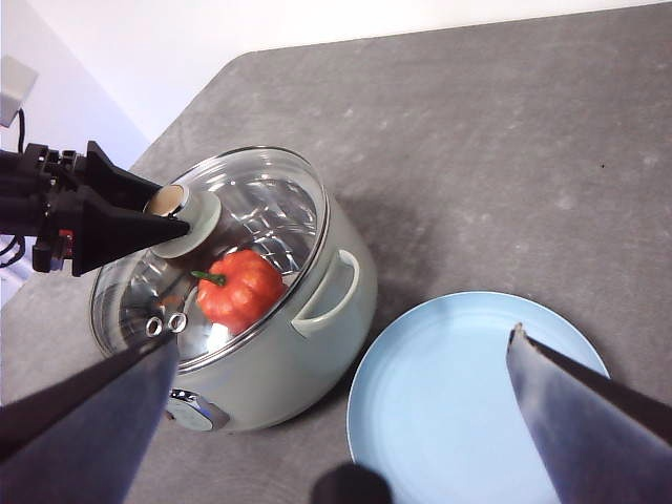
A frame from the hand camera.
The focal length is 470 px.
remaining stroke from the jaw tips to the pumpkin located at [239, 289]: 0.265 meters
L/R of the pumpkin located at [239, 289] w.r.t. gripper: left
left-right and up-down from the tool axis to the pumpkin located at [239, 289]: left 0.092 meters, down 0.112 meters
